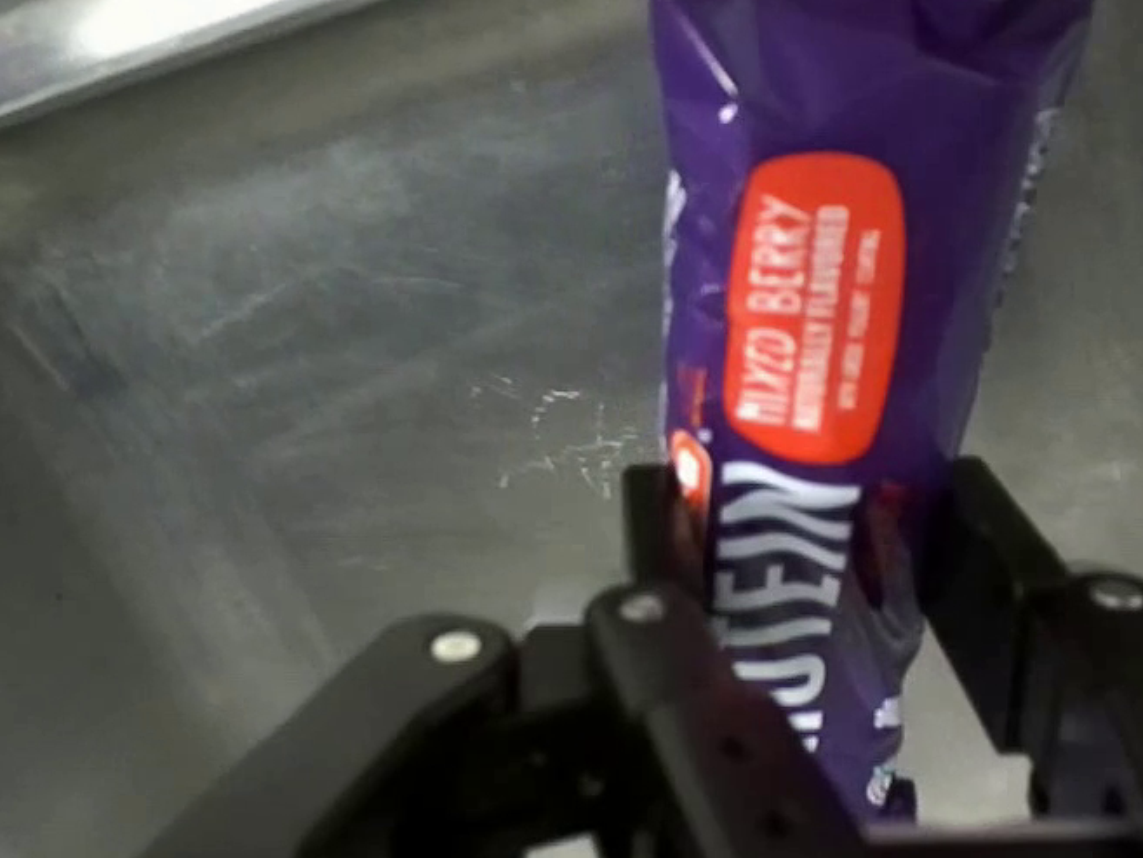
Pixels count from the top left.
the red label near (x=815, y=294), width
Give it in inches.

0.7 in

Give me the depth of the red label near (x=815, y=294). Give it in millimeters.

136 mm

